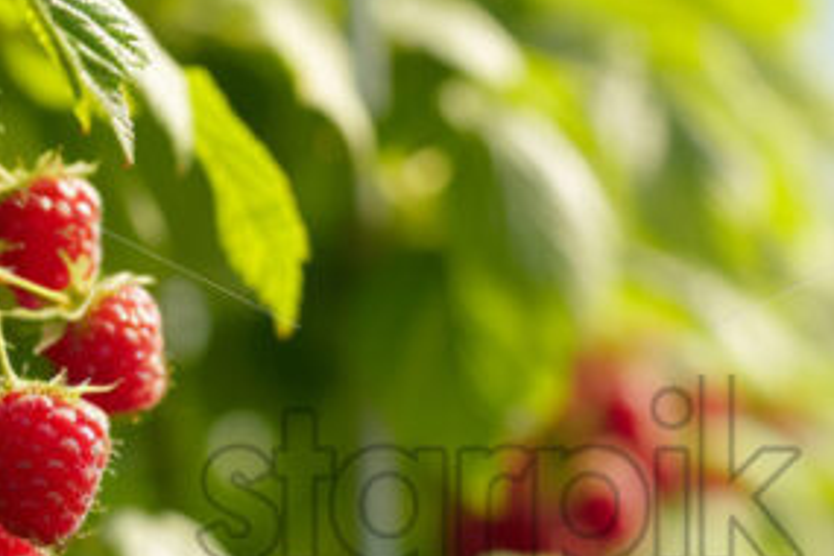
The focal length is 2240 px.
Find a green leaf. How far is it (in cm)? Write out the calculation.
Pixel: (250, 203)
Edges: (200, 68), (294, 326)
Apparent size = sqrt((294 - 200)^2 + (326 - 68)^2) = 275 px
Real size ≈ 4.0 cm
Distance = focal length * real size / apparent size = 2240 * 4.0 / 275 = 32.6 cm
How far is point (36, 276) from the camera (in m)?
0.28
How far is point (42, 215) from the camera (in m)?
0.28
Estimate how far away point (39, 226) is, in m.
0.28
